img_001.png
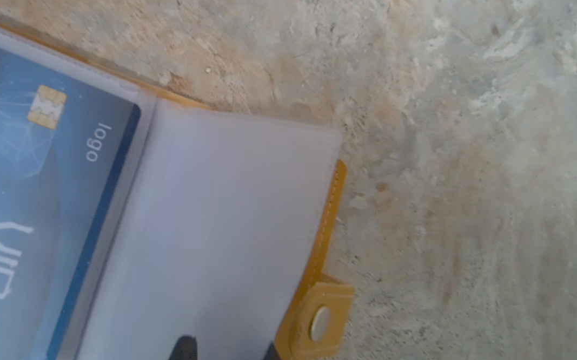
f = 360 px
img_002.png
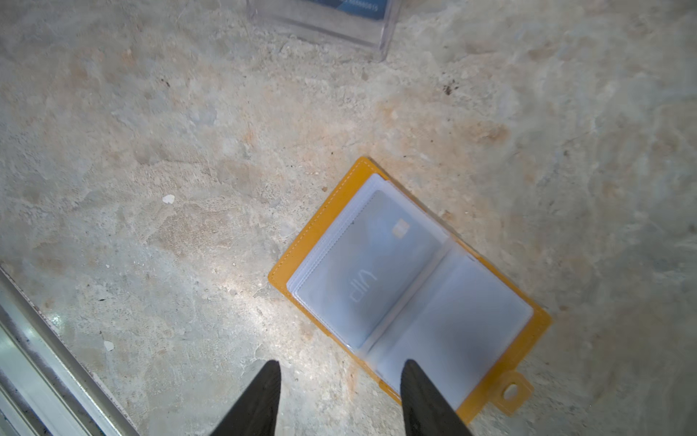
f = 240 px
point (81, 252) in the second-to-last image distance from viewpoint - 10.5 centimetres.
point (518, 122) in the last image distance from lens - 17.0 centimetres.
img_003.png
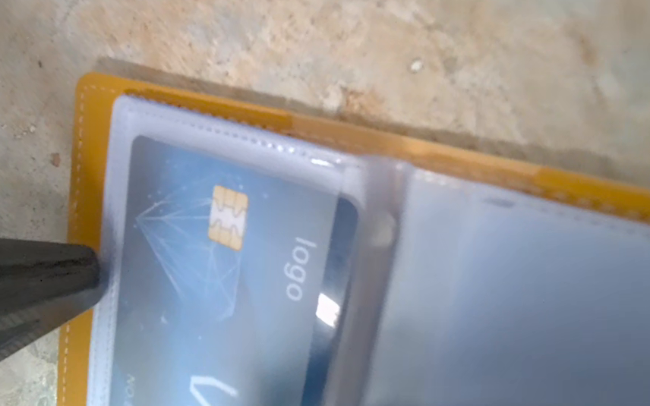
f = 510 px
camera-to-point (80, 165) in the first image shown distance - 10.3 centimetres.
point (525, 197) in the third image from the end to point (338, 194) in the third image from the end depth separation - 4.9 centimetres.
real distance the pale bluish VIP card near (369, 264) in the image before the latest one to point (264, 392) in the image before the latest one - 10.1 centimetres.
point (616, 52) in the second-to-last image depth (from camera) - 16.7 centimetres.
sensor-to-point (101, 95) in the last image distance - 11.9 centimetres.
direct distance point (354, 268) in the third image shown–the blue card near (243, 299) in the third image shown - 2.5 centimetres.
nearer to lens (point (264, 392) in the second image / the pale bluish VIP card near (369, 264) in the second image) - Point (264, 392) in the second image.
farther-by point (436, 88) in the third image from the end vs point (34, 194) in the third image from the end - 7.9 centimetres.
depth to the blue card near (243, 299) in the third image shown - 10.2 centimetres.
